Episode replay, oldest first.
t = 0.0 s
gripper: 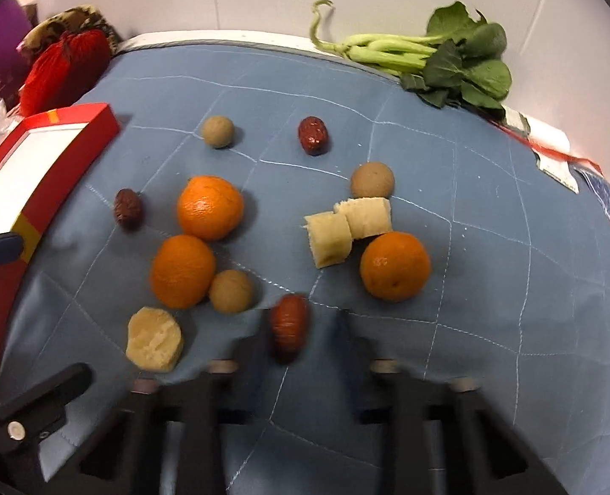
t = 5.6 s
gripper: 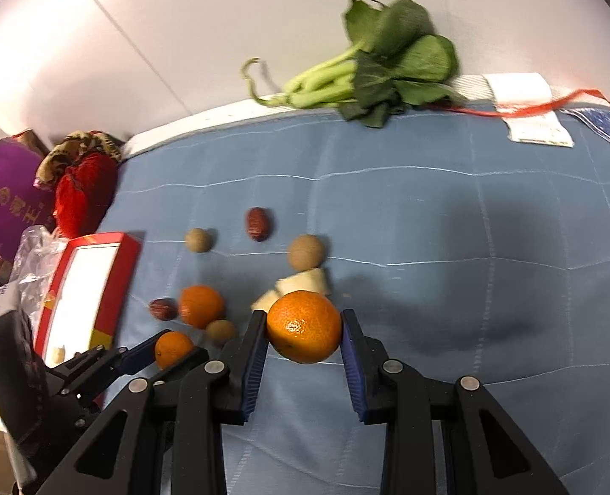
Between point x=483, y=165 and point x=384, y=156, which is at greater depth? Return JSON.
{"estimate": "point x=384, y=156"}
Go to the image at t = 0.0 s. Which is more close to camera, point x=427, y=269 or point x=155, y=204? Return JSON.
{"estimate": "point x=427, y=269"}
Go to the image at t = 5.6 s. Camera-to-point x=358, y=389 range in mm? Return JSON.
{"estimate_mm": 71}
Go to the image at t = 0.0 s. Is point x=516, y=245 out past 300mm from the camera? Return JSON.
{"estimate": false}
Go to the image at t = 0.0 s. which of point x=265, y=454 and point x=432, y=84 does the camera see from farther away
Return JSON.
{"estimate": "point x=432, y=84"}
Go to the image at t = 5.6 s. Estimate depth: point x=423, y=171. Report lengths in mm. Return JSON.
{"estimate_mm": 175}
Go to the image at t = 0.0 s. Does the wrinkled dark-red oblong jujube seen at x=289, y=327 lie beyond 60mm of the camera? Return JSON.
{"estimate": true}
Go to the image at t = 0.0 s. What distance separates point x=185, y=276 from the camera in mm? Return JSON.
{"estimate_mm": 104}
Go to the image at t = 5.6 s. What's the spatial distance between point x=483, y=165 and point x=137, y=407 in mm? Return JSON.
{"estimate_mm": 234}
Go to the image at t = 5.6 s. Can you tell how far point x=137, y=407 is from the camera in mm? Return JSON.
{"estimate_mm": 51}
